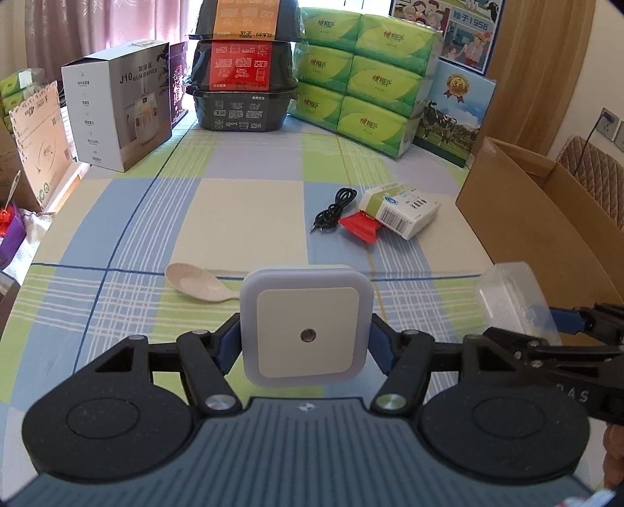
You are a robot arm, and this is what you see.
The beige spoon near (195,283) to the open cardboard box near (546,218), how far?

Approx. 38.0 cm.

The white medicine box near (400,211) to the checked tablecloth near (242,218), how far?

Approx. 18.1 cm.

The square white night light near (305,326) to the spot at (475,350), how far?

Approx. 7.3 cm.

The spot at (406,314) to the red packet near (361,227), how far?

Approx. 10.7 cm.

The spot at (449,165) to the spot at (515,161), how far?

Approx. 17.5 cm.

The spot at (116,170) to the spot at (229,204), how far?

Approx. 21.0 cm.

